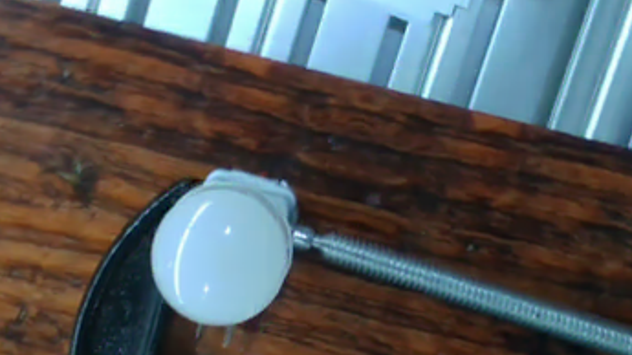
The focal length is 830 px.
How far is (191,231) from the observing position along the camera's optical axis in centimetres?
28.0

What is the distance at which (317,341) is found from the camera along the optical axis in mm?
398

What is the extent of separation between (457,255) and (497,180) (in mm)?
41

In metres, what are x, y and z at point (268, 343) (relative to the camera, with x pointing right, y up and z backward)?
(-0.023, -0.080, -0.398)

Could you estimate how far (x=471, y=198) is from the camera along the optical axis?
393 millimetres

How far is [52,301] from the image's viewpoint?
396 mm

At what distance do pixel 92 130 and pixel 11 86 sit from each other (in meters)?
0.04

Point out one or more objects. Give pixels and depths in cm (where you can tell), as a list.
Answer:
- white socket block (262, 194)
- light bulb (215, 253): 28.0 cm

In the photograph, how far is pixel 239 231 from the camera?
281 millimetres

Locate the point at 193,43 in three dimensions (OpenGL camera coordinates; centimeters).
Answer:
(-5.8, 6.3, -38.8)

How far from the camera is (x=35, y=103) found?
1.280 feet

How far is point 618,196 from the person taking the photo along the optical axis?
15.47 inches

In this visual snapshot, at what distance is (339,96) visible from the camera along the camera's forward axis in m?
0.39

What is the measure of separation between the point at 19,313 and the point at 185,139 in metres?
0.12

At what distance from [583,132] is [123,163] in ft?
0.72
